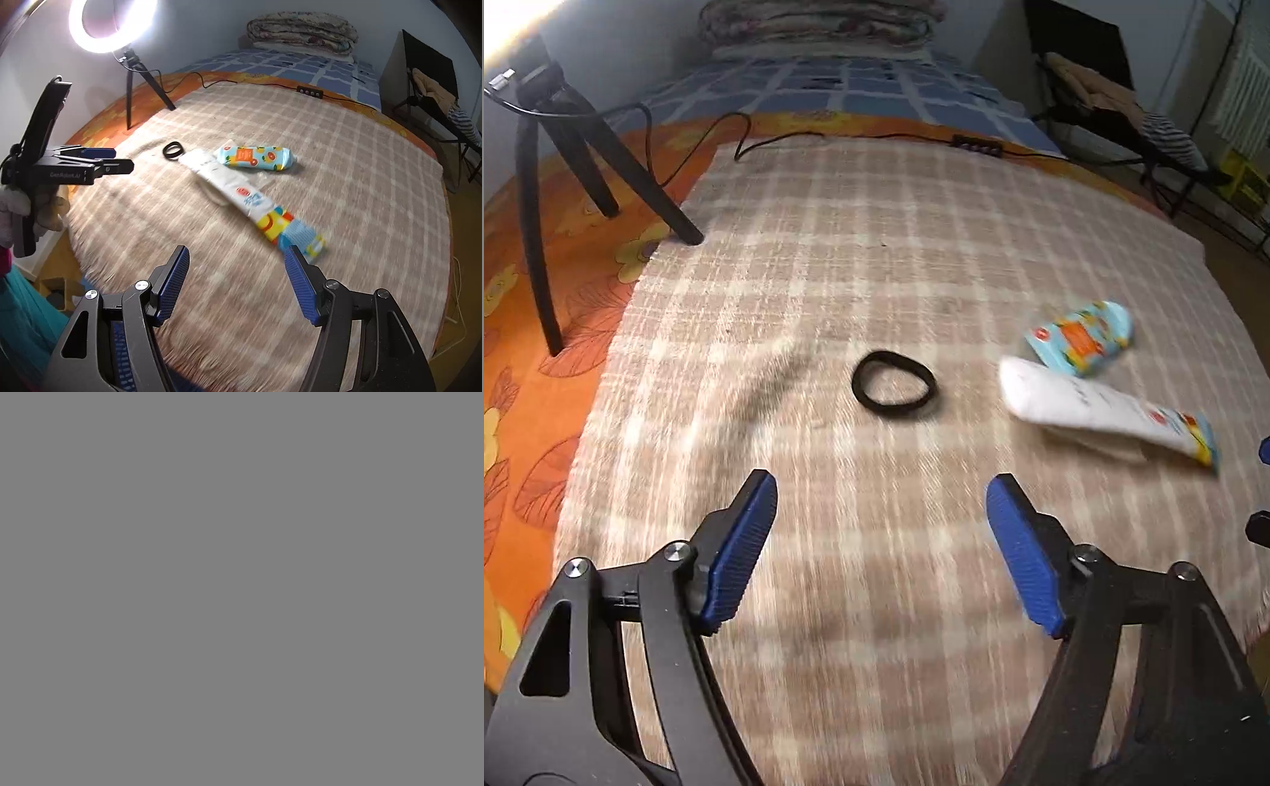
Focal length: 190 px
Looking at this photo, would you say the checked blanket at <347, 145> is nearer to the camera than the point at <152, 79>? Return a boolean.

True

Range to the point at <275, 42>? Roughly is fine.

About 86 centimeters.

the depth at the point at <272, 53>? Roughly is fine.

About 82 centimeters.

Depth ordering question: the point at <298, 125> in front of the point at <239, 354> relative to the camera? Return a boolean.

False

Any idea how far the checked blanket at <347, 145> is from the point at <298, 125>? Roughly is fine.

About 9 centimeters.

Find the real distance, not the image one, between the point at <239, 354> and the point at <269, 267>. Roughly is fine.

About 9 centimeters.

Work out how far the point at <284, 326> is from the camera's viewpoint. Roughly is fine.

About 14 centimeters.

